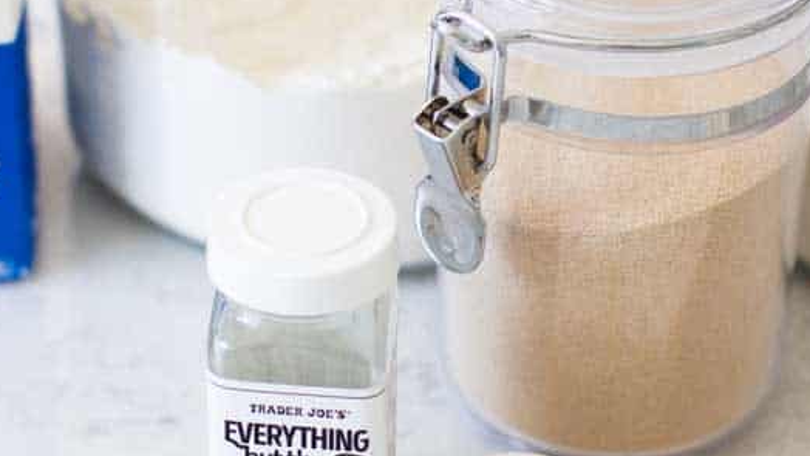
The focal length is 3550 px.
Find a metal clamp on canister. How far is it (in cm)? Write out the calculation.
Pixel: (458, 138)
Endpoints: (449, 271), (466, 14)
Apparent size = sqrt((466 - 449)^2 + (271 - 14)^2) = 258 px
Actual size: about 6.2 cm
Depth = focal length * actual size / apparent size = 3550 * 6.2 / 258 = 85.3 cm
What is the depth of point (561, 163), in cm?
86.3
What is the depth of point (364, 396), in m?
0.825
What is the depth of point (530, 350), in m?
0.896
